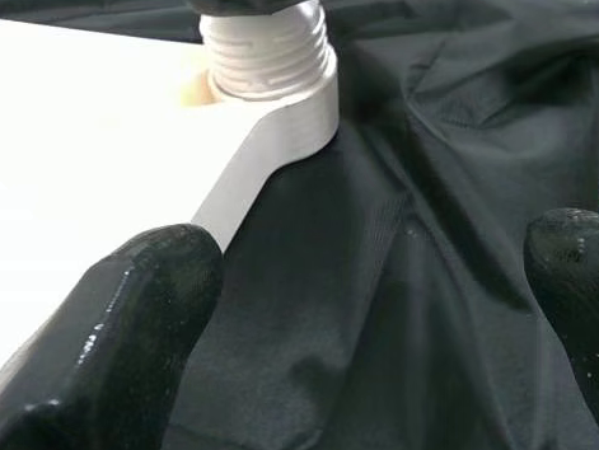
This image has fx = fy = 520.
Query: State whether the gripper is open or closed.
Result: It is open.
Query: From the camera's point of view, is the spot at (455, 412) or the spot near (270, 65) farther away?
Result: Of the spot near (270, 65) and the spot at (455, 412), the more remote from the camera is the spot near (270, 65).
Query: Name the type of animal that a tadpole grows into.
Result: A frog or toad
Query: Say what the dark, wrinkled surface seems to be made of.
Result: It seems to be made of a thin, slightly shiny fabric or plastic sheet.
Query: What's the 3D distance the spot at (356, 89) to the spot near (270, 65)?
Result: The distance of the spot at (356, 89) from the spot near (270, 65) is about 5.3 cm.
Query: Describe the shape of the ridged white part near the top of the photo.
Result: It is roughly cylindrical, with raised ridges running around it like a screw thread.
